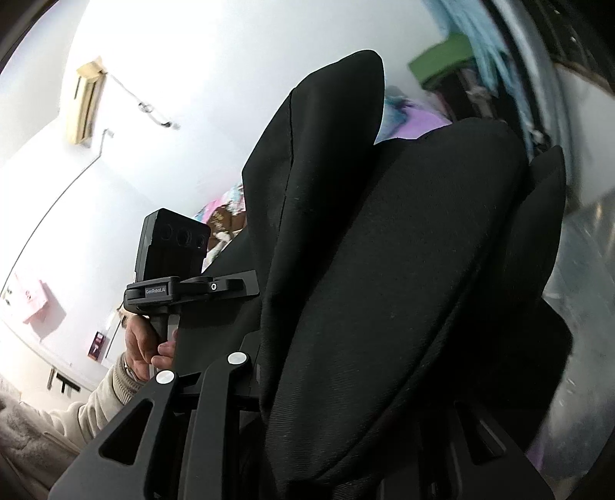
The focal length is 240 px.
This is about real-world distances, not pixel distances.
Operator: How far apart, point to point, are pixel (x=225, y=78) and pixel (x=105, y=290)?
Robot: 1.76 m
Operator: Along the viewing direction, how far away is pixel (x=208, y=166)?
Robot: 1.59 m
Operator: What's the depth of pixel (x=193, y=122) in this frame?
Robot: 1.29 m
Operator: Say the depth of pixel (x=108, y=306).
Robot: 1.38 m
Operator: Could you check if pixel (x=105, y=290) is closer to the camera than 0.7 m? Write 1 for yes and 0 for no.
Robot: 0
